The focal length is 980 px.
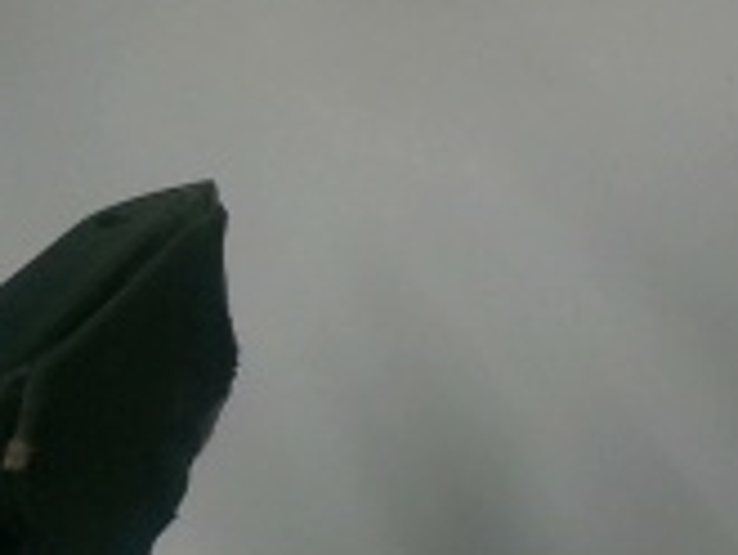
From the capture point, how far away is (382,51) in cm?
20.7

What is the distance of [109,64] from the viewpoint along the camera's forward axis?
22.2 centimetres

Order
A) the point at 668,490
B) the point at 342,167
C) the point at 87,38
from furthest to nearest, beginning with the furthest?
the point at 87,38 > the point at 342,167 > the point at 668,490

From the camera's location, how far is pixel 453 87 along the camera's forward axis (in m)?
0.198

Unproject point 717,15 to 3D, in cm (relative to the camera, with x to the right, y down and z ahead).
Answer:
(7.3, -5.5, 19.3)

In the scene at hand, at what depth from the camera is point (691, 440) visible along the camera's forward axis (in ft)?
0.488

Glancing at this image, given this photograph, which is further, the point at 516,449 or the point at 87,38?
the point at 87,38

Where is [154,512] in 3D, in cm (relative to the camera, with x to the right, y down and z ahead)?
(-1.6, 1.8, 8.3)

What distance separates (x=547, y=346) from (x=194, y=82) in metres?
0.100

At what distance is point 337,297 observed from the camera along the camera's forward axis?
177mm

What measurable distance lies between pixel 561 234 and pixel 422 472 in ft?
0.161

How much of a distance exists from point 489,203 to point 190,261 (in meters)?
0.103

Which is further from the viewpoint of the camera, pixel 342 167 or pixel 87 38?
pixel 87 38

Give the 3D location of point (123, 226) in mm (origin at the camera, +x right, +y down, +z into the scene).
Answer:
(-20, -5, 86)

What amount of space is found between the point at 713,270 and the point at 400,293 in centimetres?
5.5

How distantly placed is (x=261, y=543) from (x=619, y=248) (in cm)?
7.6

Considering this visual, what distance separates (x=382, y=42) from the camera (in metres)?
0.209

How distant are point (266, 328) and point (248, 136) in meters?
0.046

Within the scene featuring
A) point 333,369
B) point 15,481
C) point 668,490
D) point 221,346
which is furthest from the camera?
point 333,369

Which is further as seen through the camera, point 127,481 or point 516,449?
point 516,449

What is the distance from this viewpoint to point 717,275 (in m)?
0.162

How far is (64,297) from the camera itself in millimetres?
76

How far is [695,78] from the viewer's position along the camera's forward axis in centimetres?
18.6
